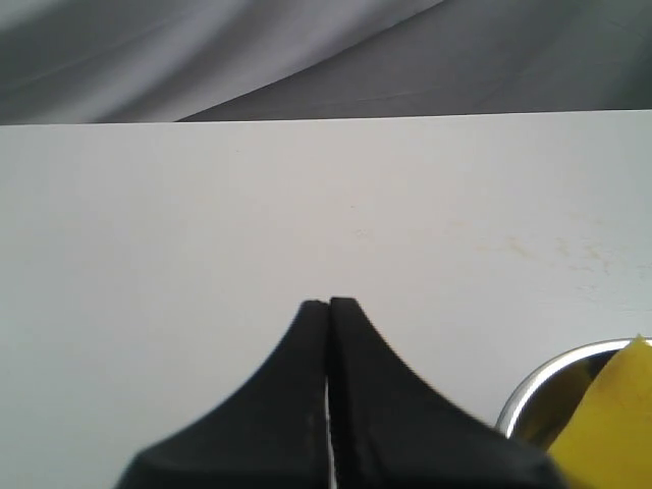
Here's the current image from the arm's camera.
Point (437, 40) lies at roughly 111 cm from the camera.
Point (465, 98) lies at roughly 119 cm from the camera.
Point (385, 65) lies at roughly 114 cm from the camera.
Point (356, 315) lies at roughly 10 cm from the camera.
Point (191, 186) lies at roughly 54 cm from the camera.
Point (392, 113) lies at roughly 120 cm from the camera.
